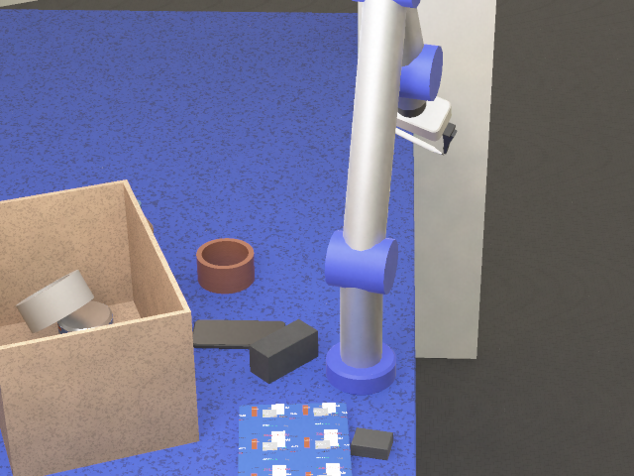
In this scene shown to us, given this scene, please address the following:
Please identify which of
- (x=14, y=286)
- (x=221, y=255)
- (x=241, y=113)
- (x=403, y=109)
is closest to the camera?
(x=403, y=109)

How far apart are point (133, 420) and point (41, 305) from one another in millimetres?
266

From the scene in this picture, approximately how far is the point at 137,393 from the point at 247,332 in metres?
0.324

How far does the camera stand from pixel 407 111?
2.243 metres

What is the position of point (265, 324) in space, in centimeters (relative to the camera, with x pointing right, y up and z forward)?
(-7.9, -13.5, 238.6)

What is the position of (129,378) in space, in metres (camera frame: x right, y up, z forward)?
(-0.252, -0.188, 2.064)

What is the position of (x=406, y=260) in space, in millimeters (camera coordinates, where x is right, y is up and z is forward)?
(149, -37, 2556)

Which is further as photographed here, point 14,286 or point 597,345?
point 597,345

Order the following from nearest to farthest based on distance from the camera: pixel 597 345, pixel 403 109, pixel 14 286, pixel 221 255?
pixel 403 109, pixel 14 286, pixel 221 255, pixel 597 345

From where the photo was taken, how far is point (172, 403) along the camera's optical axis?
2.109m

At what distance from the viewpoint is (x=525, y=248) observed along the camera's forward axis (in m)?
4.045

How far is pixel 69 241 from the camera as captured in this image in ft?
7.750

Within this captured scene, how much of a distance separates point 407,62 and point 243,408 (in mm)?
542

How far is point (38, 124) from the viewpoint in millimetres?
2987

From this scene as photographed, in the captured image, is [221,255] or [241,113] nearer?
[221,255]

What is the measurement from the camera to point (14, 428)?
204.3 centimetres

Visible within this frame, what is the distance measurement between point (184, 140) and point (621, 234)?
62.79 inches

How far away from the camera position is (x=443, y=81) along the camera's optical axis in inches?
127.94

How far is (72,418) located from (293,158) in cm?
93.0

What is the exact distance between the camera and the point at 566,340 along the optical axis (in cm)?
368.8

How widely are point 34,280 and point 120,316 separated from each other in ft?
0.482

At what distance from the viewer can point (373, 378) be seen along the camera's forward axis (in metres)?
2.228

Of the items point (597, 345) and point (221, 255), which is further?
point (597, 345)
